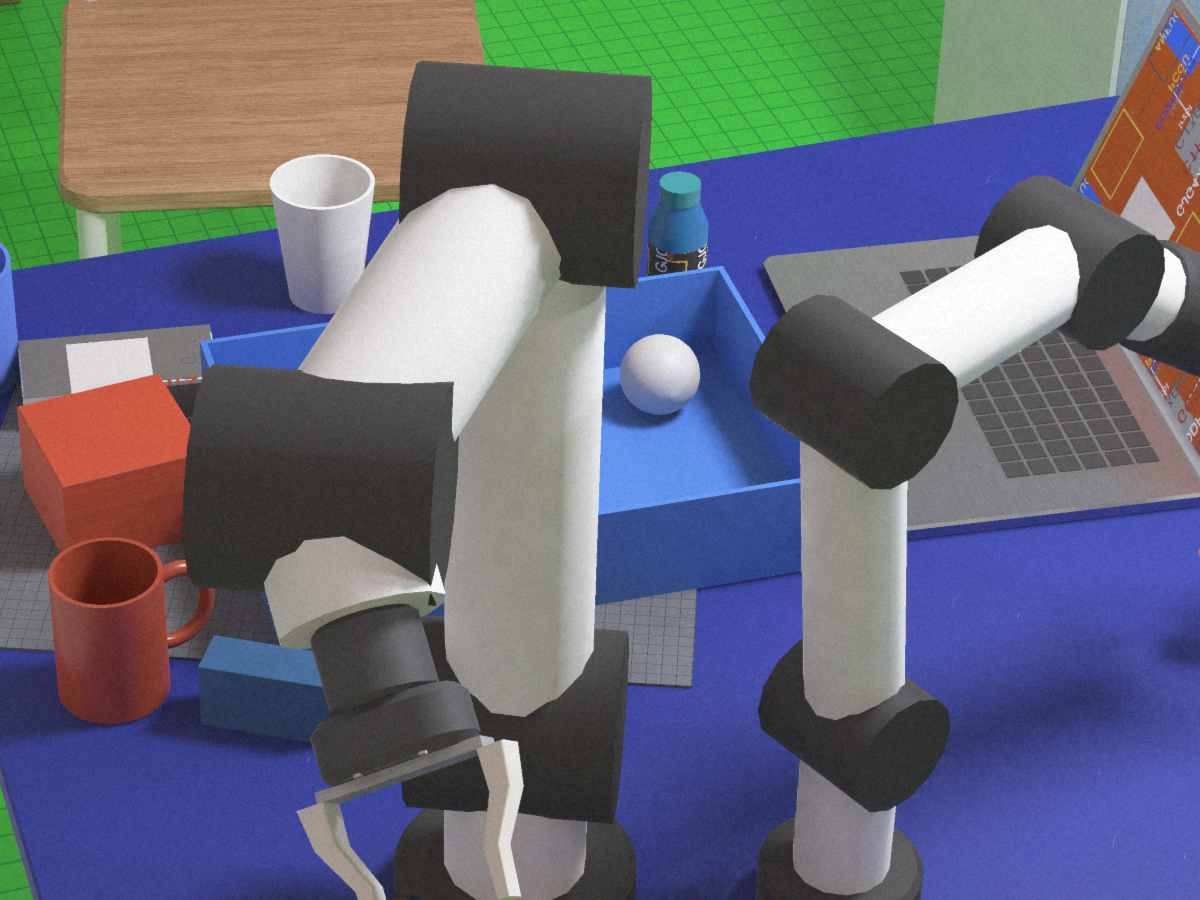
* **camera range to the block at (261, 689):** 2.08 m
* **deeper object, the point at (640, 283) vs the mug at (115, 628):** the point at (640, 283)
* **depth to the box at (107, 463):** 2.20 m
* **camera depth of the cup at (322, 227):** 2.42 m
